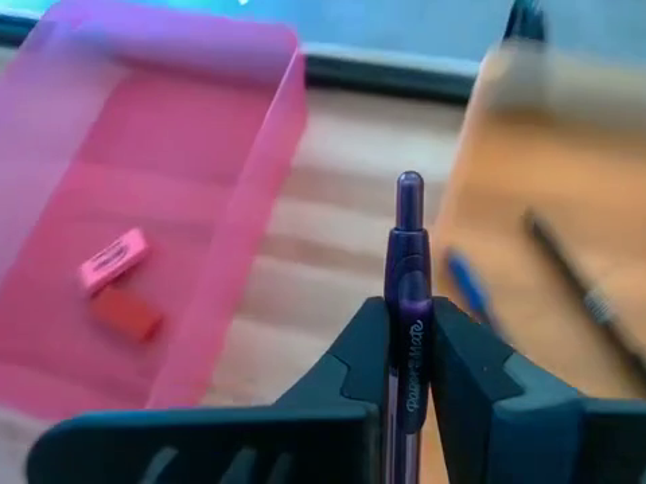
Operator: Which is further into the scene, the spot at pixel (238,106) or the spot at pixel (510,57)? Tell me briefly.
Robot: The more distant is the spot at pixel (238,106).
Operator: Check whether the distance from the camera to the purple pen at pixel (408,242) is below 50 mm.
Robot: no
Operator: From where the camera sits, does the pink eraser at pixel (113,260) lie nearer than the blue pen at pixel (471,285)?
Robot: no
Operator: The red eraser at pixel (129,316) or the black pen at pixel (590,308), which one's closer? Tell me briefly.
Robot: The black pen, it seems.
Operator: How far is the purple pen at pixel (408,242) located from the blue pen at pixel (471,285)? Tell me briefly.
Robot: They're about 180 mm apart.
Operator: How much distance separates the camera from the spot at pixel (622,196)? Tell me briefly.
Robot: Looks like 273 mm.
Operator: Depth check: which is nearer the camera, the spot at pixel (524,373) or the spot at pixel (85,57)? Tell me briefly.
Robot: The spot at pixel (524,373), it seems.
